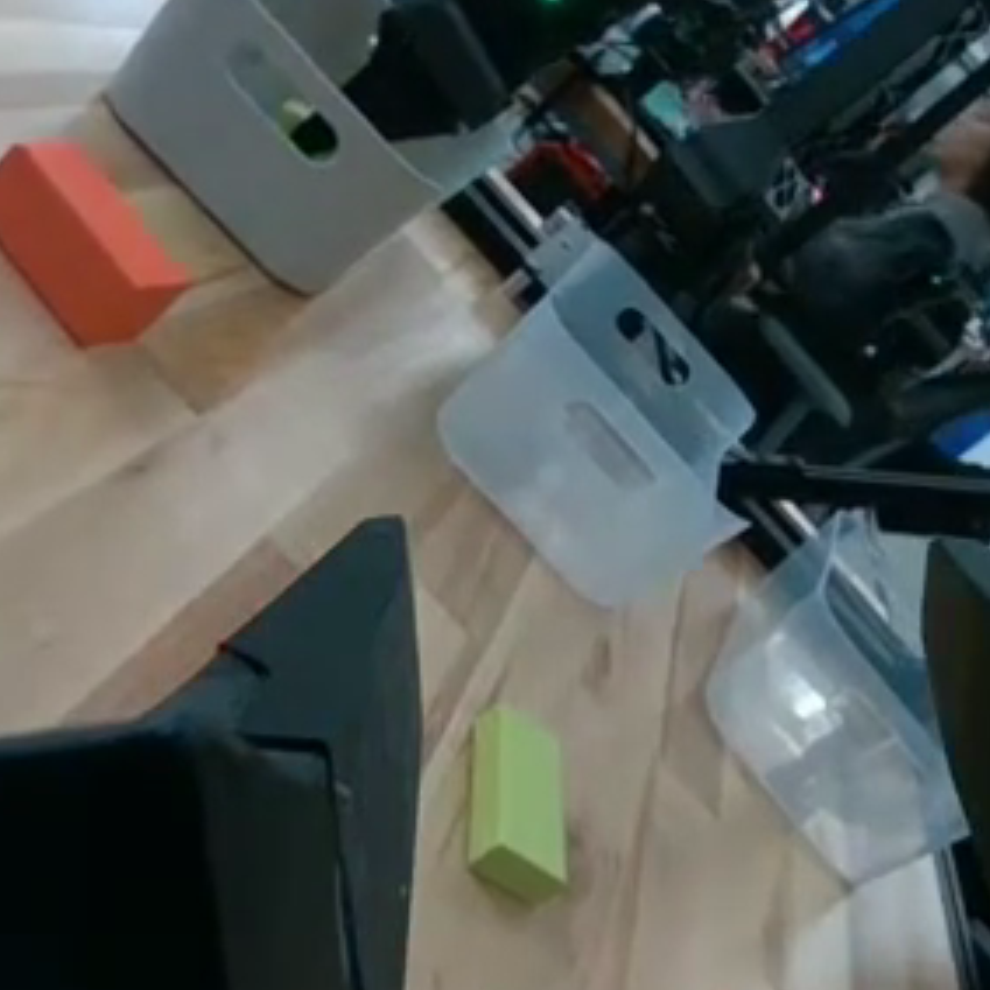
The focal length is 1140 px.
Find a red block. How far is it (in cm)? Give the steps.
Location: (54, 211)
Endpoints: (8, 156), (147, 327)
Span in pixels = √((147 − 8)² + (327 − 156)²) = 220 px
Actual span ≈ 6.7 cm
Distance from the camera = focal length × actual span / span in pixels = 1140 × 6.7 / 220 = 34.7 cm
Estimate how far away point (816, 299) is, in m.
0.71
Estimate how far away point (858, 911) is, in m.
0.54
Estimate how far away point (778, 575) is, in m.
0.68
